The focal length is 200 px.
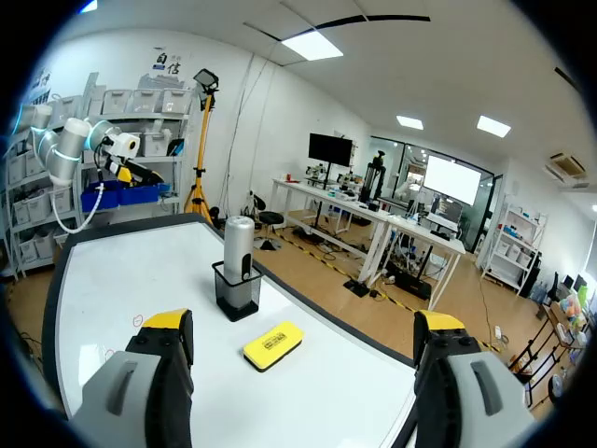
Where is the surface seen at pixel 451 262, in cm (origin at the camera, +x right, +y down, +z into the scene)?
(261.0, 60.1, 270.1)

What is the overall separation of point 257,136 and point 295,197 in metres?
1.482

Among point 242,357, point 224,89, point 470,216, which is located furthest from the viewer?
point 470,216

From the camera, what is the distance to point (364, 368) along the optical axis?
0.920 ft

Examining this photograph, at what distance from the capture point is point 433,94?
2.014 m

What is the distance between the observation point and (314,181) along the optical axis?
9.848 ft

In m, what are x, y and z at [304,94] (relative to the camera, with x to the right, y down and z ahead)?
(0.019, -2.410, 2.958)

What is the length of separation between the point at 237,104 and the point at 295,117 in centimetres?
116.4

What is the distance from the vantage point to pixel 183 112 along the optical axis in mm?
1289

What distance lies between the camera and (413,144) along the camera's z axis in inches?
182.44

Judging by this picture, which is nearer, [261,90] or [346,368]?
[346,368]

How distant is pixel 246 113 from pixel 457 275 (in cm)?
416.2

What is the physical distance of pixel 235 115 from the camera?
7.324 ft

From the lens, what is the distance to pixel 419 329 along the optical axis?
7.8 cm

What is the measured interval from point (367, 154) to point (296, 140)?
3089 mm

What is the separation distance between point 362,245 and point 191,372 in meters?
2.980

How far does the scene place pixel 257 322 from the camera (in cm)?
35.3

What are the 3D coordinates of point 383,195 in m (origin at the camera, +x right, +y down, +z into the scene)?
(2.122, -0.871, 4.848)

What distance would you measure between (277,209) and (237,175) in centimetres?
99.3

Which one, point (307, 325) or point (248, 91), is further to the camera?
point (248, 91)

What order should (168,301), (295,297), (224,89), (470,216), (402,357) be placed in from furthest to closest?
(470,216) → (224,89) → (295,297) → (168,301) → (402,357)

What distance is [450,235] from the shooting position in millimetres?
1552

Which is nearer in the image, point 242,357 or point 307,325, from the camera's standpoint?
point 242,357
